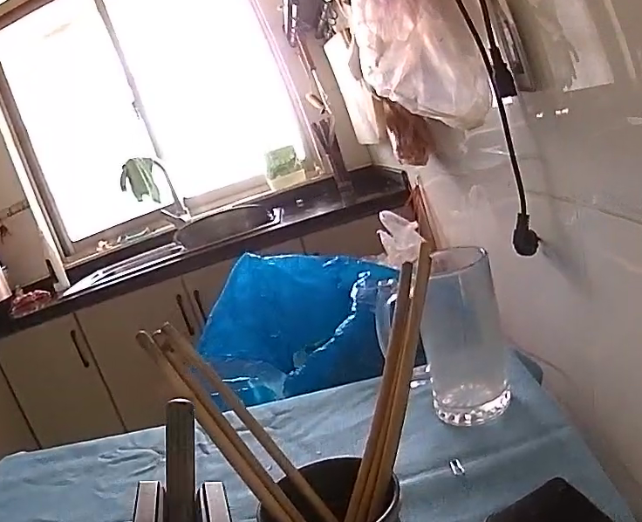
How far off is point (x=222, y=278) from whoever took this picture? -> 1554 mm.
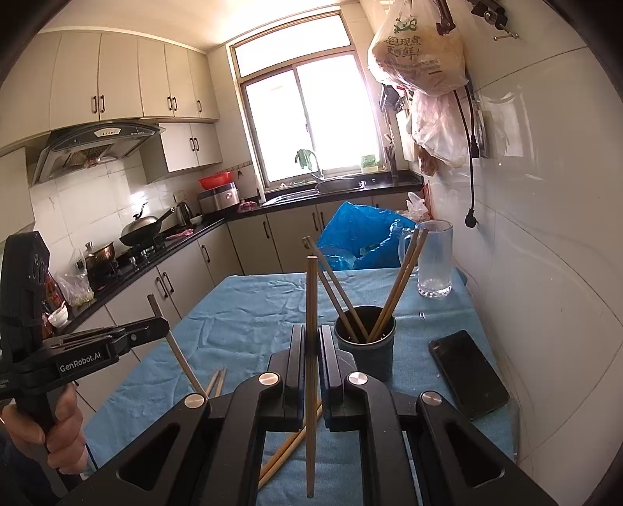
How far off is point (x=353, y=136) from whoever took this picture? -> 1815 mm.
